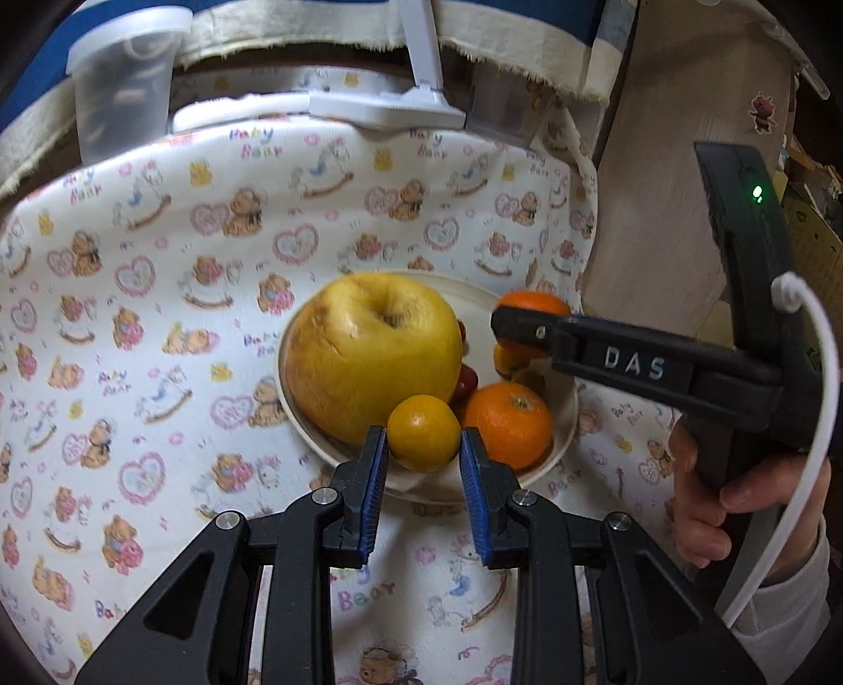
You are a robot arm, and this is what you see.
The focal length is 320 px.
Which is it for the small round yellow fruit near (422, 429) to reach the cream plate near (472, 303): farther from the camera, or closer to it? farther
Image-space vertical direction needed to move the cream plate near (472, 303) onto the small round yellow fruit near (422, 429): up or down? down
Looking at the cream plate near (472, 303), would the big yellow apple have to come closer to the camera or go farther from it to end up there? farther
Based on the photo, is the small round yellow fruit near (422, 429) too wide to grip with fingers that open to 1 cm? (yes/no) yes
